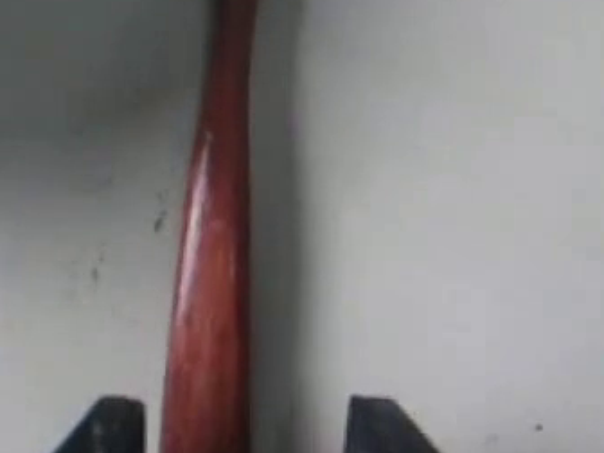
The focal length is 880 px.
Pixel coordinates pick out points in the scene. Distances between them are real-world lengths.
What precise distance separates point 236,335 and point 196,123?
38 millimetres

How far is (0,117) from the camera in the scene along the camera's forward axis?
0.521ft

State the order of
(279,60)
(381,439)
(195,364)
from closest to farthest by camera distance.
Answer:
(381,439) < (195,364) < (279,60)

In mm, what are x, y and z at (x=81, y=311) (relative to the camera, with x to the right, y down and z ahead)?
(-38, 15, 153)

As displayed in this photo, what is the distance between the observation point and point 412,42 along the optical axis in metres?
0.165

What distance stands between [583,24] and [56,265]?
0.345 feet

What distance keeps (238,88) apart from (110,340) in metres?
0.049

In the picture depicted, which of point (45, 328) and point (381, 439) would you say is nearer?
point (381, 439)

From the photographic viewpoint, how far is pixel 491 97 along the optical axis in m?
0.163

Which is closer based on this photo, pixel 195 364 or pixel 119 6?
pixel 195 364

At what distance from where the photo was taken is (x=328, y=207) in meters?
0.158

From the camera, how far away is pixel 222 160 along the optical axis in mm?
149

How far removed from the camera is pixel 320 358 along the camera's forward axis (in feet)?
0.501

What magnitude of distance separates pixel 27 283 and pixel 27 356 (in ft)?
0.042

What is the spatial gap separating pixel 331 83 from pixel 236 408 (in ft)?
0.202

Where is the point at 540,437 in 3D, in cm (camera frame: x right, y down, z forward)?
(4.0, 3.5, 15.2)

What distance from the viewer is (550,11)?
167 millimetres

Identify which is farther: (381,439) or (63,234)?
(63,234)

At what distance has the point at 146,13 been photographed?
0.164 m

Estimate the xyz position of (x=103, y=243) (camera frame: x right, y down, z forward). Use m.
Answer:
(-0.035, 0.003, 0.155)

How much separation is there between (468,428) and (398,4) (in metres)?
0.078

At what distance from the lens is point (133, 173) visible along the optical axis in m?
0.158

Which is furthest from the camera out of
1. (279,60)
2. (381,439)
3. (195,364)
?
(279,60)
